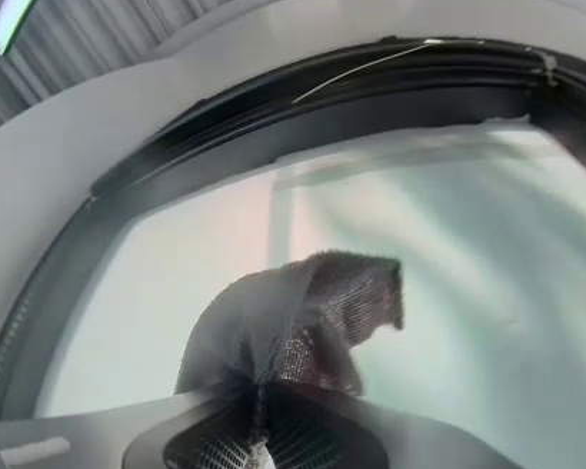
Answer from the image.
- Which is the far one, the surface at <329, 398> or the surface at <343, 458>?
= surface at <329, 398>
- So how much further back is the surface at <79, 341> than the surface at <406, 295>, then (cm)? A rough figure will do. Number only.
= 7
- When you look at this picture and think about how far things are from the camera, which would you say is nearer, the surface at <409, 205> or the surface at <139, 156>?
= surface at <409, 205>
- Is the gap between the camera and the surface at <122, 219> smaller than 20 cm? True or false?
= False
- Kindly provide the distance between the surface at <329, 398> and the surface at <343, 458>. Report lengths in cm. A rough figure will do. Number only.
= 3
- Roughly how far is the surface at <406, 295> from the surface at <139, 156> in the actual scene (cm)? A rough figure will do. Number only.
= 42
